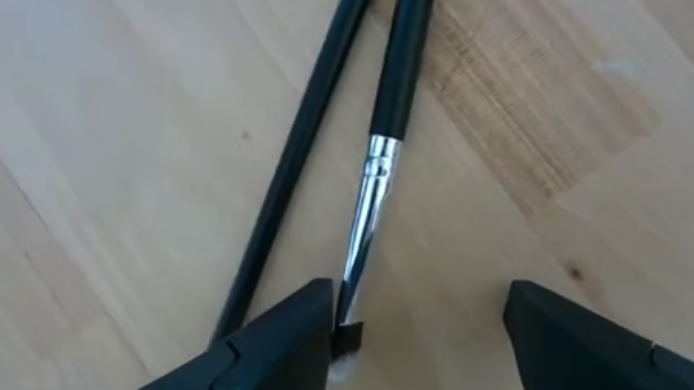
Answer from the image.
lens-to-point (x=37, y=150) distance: 11 cm.
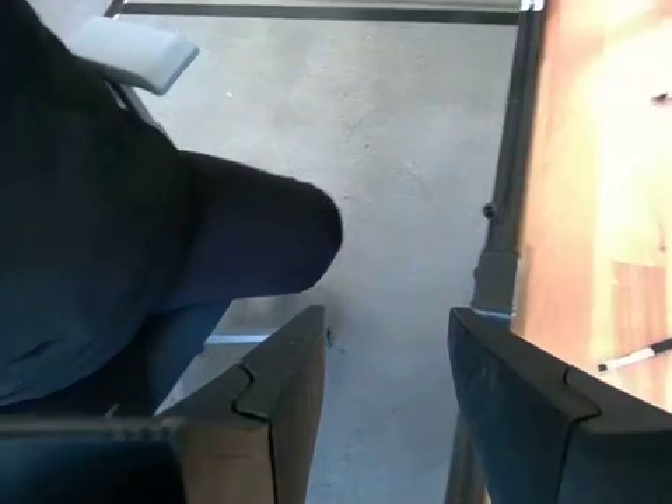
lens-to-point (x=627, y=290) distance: 31 cm.
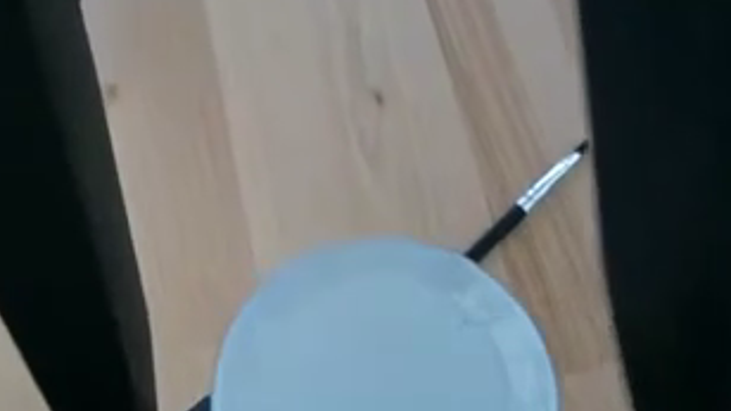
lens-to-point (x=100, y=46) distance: 36 cm.
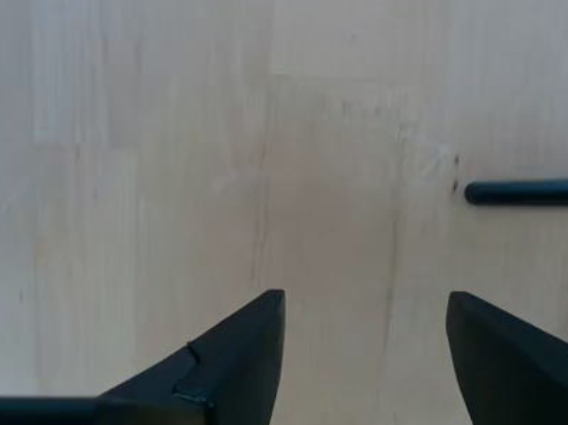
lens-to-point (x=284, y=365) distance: 16 cm.
